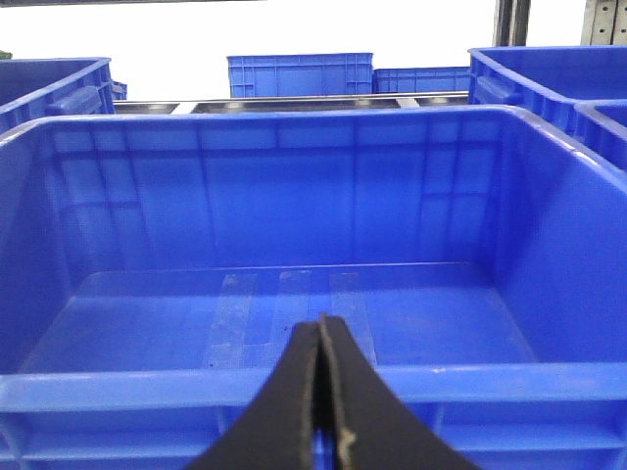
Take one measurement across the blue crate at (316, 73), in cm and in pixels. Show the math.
Physical span ≈ 36.6 cm
Edge pixels: (229, 77), (371, 73)
Span in pixels = √((371 - 229)² + (77 - 73)²) = 142 px
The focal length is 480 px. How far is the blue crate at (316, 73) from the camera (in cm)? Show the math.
Distance from the camera = focal length · physical span / span in pixels = 480 · 36.6 / 142 = 123.7 cm
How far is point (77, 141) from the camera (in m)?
0.415
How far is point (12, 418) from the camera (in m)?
0.148
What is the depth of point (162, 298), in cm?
43.9
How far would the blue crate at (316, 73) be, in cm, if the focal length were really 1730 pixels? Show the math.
Distance from the camera = focal length · physical span / span in pixels = 1730 · 36.6 / 142 = 445.9 cm
